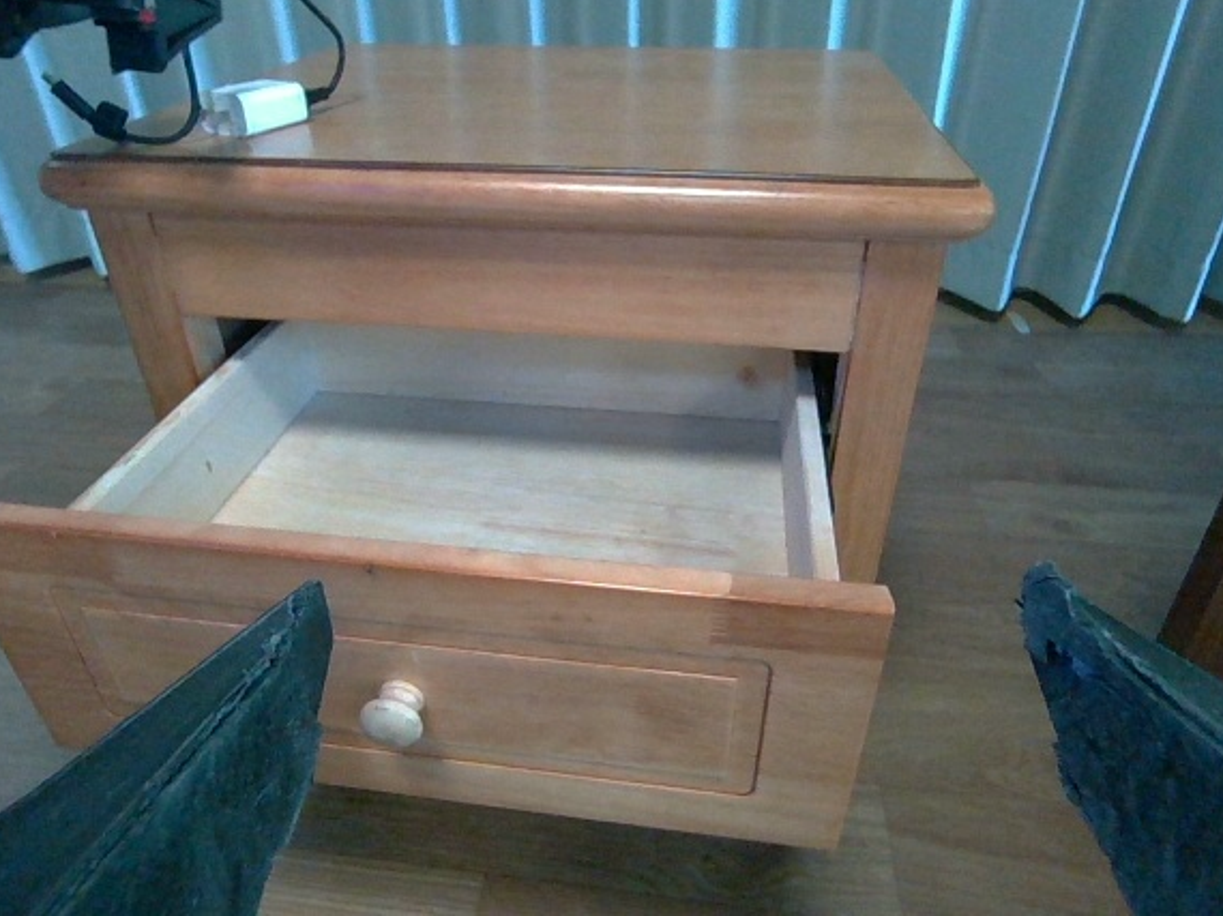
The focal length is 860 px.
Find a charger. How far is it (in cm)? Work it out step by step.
Position in the image: (260, 106)
Edges: (205, 117), (307, 99)
Size in the image = sqrt((307 - 205)^2 + (117 - 99)^2) = 104 px
Real size ≈ 5.7 cm
Distance from the camera = focal length * real size / size in the image = 860 * 5.7 / 104 = 47.1 cm
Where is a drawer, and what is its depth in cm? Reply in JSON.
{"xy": [550, 691], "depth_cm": 33.1}
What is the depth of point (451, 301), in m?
0.455
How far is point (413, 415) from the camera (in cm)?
59.2
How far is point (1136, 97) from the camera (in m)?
1.155
